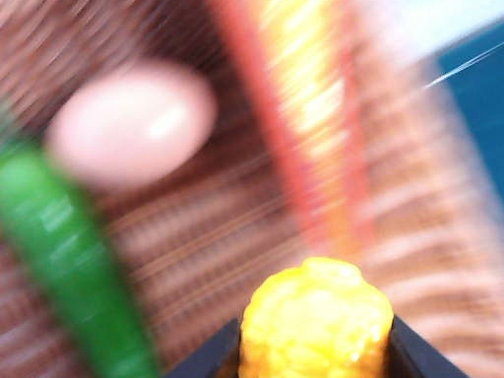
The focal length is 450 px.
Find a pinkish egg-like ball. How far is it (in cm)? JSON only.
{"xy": [142, 118], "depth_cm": 17.4}
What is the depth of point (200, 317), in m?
0.212
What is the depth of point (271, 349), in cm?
9.7
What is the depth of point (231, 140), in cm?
21.6
